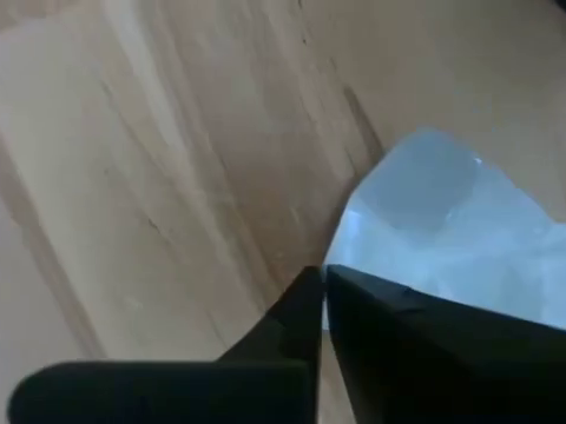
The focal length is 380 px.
Which is the more distant of the spot at pixel <340, 276> and the spot at pixel <315, 345>? spot at pixel <340, 276>
I want to know how far the spot at pixel <160, 193> is from the camera. (Unit: centimetres) Number only. 12.1
Estimate depth: the spot at pixel <32, 166>. (Unit: centimetres) Number only. 11.8
